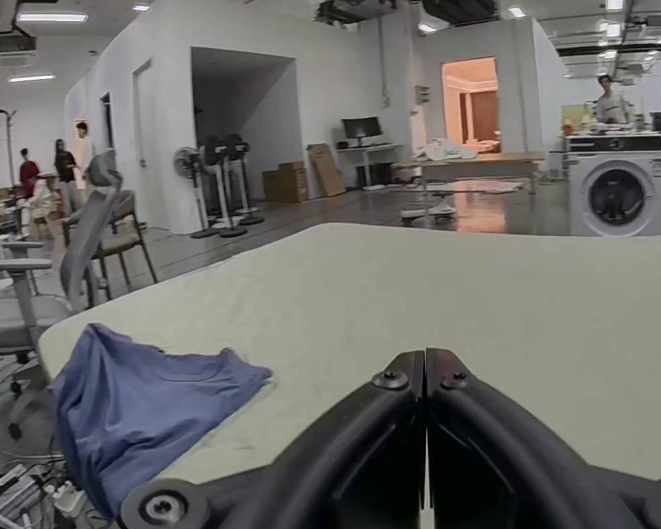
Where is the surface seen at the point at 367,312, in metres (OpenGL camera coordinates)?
(0.073, -0.098, -0.764)

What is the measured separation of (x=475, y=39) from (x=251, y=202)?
534.6 centimetres

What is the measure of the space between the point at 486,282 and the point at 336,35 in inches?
265.91

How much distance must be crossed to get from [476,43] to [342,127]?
318.3cm

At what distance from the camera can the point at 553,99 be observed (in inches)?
242.32

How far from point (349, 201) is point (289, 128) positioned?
5.394 ft

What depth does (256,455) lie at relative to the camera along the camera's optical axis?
0.44m

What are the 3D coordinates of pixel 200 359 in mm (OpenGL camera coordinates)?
(-234, -170, -644)

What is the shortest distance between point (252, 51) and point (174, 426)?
564.5 cm

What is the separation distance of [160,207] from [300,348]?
16.469 ft

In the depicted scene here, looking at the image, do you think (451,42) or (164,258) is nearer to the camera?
(164,258)

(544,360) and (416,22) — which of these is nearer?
(544,360)

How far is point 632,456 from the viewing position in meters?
0.28

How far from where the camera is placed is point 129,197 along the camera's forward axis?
8.162ft

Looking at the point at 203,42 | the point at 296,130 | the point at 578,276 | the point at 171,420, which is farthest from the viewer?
the point at 296,130

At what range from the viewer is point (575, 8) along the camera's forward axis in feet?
20.26

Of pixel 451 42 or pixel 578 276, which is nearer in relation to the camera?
pixel 578 276

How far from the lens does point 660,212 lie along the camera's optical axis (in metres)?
1.55

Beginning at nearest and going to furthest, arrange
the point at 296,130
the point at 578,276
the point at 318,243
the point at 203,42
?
the point at 578,276 < the point at 318,243 < the point at 203,42 < the point at 296,130

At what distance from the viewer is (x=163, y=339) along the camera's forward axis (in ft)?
2.44

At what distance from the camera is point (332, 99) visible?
6239 millimetres

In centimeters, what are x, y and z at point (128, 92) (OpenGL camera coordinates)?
(-327.0, 237.4, -494.5)

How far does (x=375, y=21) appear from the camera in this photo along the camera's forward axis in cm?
642.1
